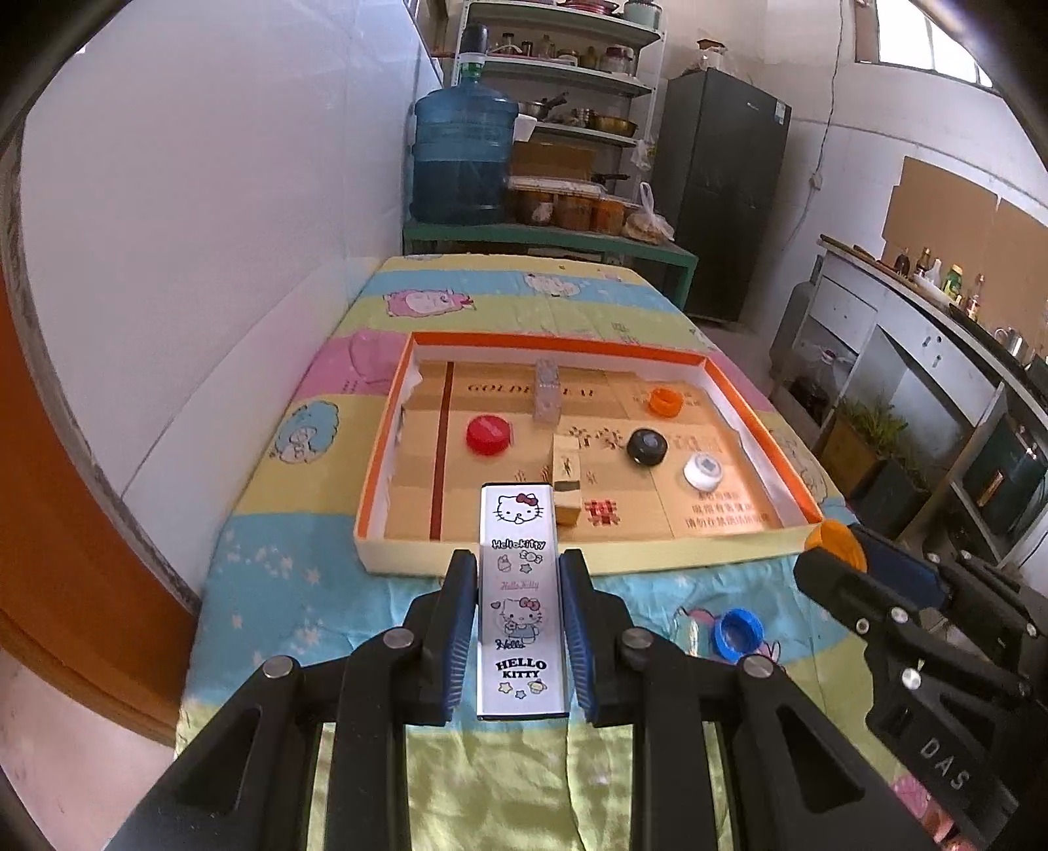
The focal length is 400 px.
> i wonder if the red cap is wider than 0.064 meters
True or false?
false
> Compute the depth of the red cap in camera coordinates. [m] Reply in plain English.
Relative to the camera, the red cap sits at a depth of 0.271 meters.
> distance from the orange-rimmed cardboard tray at (642, 518) to the patterned cloth at (289, 586)? [m] Reply in plain English.
The distance of the orange-rimmed cardboard tray at (642, 518) from the patterned cloth at (289, 586) is about 0.217 meters.
> In terms of distance to the camera, which is greater: the orange-rimmed cardboard tray or the patterned cloth? Reply in plain English.
Ranking the orange-rimmed cardboard tray and the patterned cloth by depth, the farther comes out as the orange-rimmed cardboard tray.
